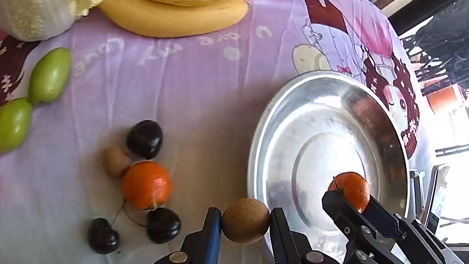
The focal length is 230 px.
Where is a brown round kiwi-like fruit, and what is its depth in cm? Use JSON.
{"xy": [246, 225], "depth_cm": 11.1}
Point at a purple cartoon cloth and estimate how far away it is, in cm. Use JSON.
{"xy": [188, 79], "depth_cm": 19.9}
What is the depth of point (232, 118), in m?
0.207
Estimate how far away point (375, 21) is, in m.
0.348
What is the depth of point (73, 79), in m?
0.159
